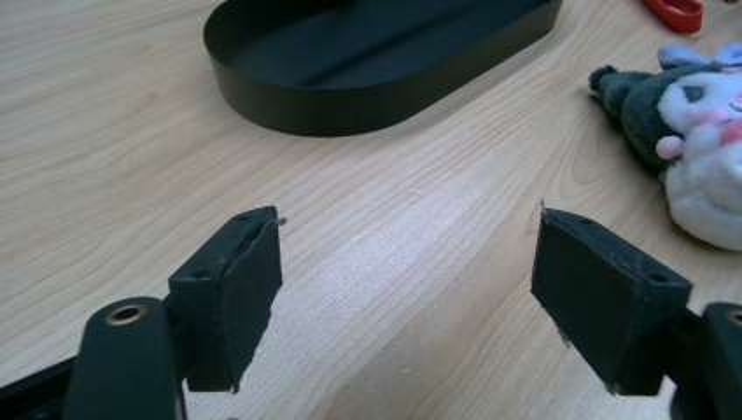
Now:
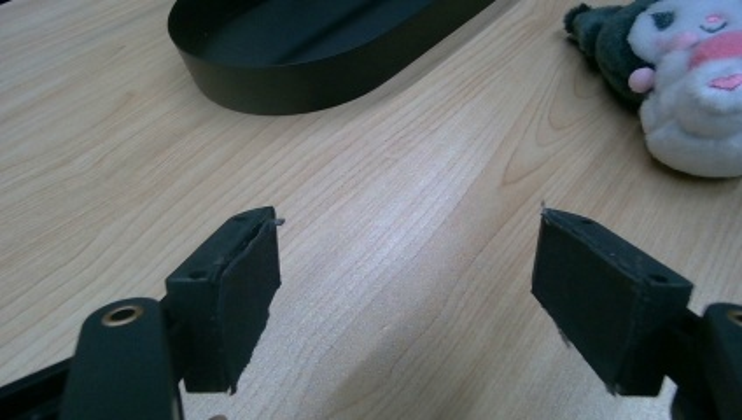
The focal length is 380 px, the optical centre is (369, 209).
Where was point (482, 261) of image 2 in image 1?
[505, 310]
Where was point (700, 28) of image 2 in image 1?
[730, 106]
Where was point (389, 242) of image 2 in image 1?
[412, 279]
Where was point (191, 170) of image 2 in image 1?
[212, 181]
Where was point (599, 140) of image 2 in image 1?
[621, 199]
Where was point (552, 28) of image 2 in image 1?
[576, 84]
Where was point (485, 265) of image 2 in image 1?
[508, 314]
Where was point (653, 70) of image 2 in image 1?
[682, 140]
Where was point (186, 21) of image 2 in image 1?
[221, 29]
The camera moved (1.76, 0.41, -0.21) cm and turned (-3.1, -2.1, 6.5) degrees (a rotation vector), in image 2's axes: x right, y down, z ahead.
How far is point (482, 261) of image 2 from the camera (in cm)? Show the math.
Same point in image 1: (505, 310)
Lens distortion: small
Corrected for the turn = (505, 310) rotated by (3.1, 2.1, -6.5) degrees = (529, 273)
Disparity in x = 529 - 482 = 47 px
Pixels from centre = 529 - 369 = 160 px
Depth = (focal length × move right - pixels from centre × move ahead) / disparity = (380 × 1.76 - 160 × (-0.21)) / 47 = (668.8 - (-33.6)) / 47 = 702.4 / 47 = 14.9 cm
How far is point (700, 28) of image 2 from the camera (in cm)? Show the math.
Same point in image 1: (730, 106)
Lens distortion: small
Corrected for the turn = (730, 106) rotated by (3.1, 2.1, -6.5) degrees = (749, 36)
Disparity in x = 749 - 700 = 49 px
Pixels from centre = 749 - 369 = 380 px
Depth = (focal length × move right - pixels from centre × move ahead) / disparity = (380 × 1.76 - 380 × (-0.21)) / 49 = (668.8 - (-79.8)) / 49 = 748.6 / 49 = 15.3 cm
